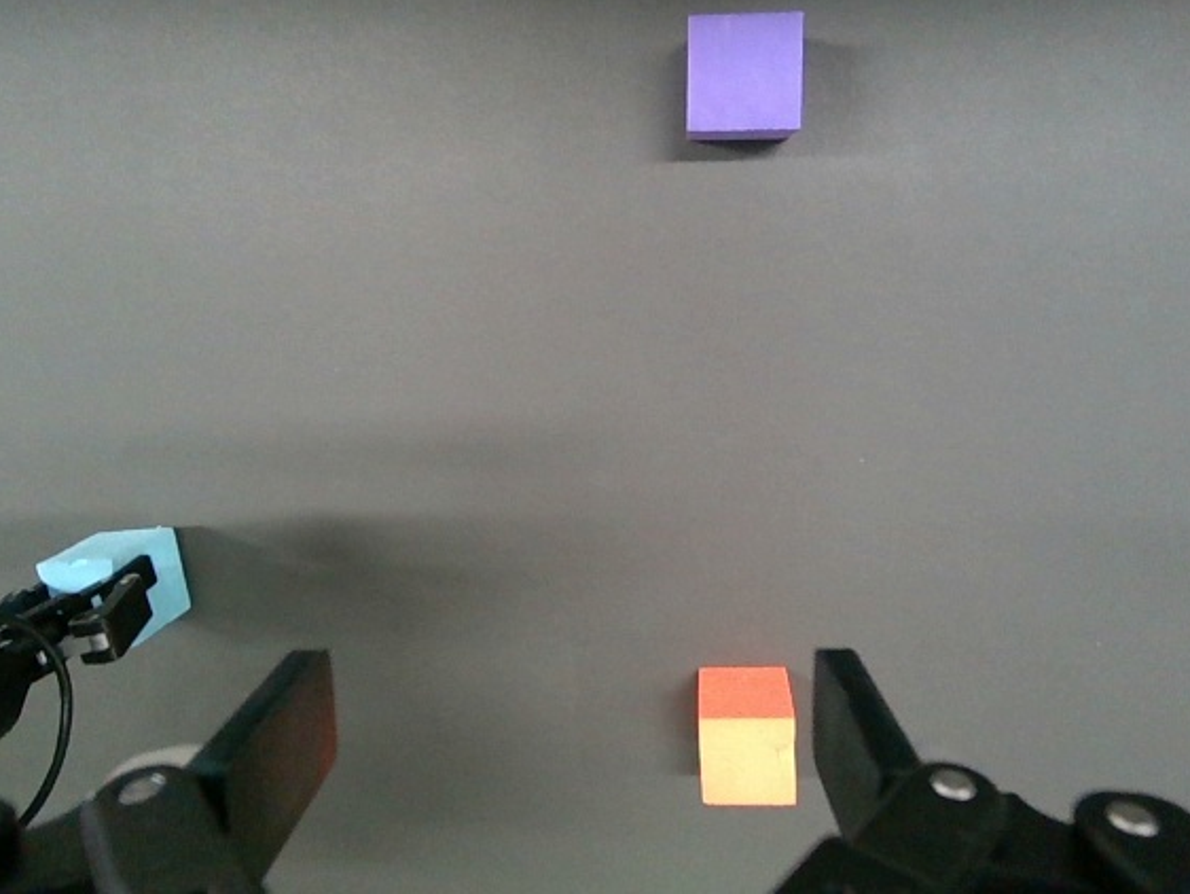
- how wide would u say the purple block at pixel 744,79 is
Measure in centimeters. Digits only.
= 6.1
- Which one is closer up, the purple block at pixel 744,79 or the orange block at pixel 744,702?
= purple block
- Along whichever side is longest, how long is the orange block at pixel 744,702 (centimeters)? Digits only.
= 8.5
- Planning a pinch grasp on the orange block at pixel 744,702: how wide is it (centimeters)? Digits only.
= 5.9
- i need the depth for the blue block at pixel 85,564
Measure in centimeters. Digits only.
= 51.7
